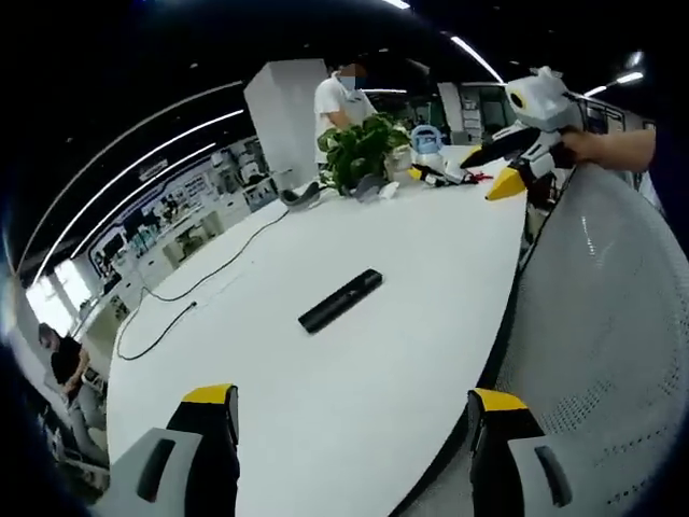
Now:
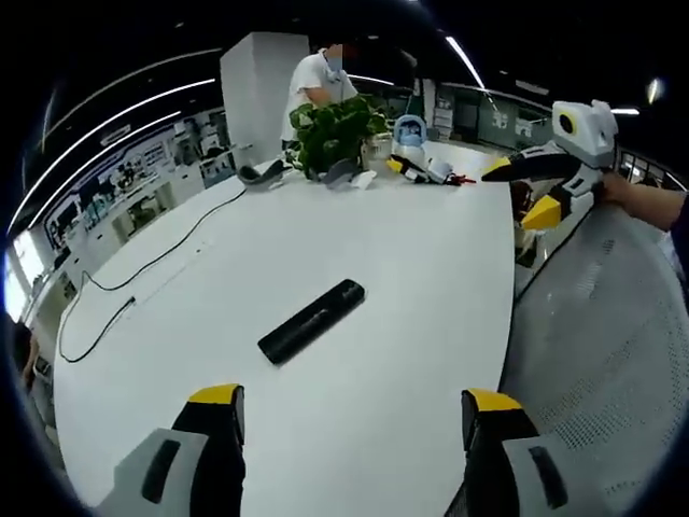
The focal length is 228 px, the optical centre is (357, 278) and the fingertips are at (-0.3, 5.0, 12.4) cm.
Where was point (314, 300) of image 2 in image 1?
[341, 287]
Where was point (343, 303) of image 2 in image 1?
[365, 287]
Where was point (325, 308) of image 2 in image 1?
[351, 290]
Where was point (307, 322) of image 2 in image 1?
[336, 301]
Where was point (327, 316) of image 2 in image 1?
[353, 295]
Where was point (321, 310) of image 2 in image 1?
[348, 292]
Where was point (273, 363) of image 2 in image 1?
[309, 332]
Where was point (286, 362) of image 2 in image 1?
[320, 330]
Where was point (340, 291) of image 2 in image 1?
[363, 278]
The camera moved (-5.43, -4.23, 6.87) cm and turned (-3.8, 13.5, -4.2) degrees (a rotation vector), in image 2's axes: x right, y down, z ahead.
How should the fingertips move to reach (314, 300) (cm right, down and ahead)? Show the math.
Match in image 1: (341, 287)
Lens distortion: small
Corrected for the turn = (341, 287) rotated by (3.8, -13.5, 4.2) degrees = (285, 269)
Parallax in y = 269 − 300 = -31 px
Pixels from centre = 269 − 278 = -9 px
Depth = (focal length × move down − pixels from centre × move ahead) ÷ parallax = (228 × (-4.23) − (-9) × 6.87) ÷ (-31) = (-964.44 − (-61.83)) ÷ (-31) = -902.61 ÷ (-31) = 29.1 cm
Right of the camera = (x − centre x) × depth ÷ focal length = (314 − 357) × 29.1 ÷ 228 = -5.5 cm
Down from the camera = (y − centre y) × depth ÷ focal length = (300 − 278) × 29.1 ÷ 228 = 2.8 cm
From the fingertips = (right, down, depth) − fingertips = (-5.5, 2.8, 29.1) − (-0.3, 5.0, 12.4) = (-5.2, -2.2, 16.7) cm
Between the fingers? no
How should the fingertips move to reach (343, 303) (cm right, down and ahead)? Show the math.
Match in image 1: (365, 287)
Lens distortion: small
Corrected for the turn = (365, 287) rotated by (3.8, -13.5, 4.2) degrees = (311, 270)
Parallax in y = 270 − 303 = -33 px
Pixels from centre = 270 − 278 = -8 px
Depth = (focal length × move down − pixels from centre × move ahead) ÷ parallax = (228 × (-4.23) − (-8) × 6.87) ÷ (-33) = (-964.44 − (-54.96)) ÷ (-33) = -909.48 ÷ (-33) = 27.6 cm
Right of the camera = (x − centre x) × depth ÷ focal length = (343 − 357) × 27.6 ÷ 228 = -1.7 cm
Down from the camera = (y − centre y) × depth ÷ focal length = (303 − 278) × 27.6 ÷ 228 = 3.0 cm
From the fingertips = (right, down, depth) − fingertips = (-1.7, 3.0, 27.6) − (-0.3, 5.0, 12.4) = (-1.4, -2.0, 15.2) cm
Between the fingers? no
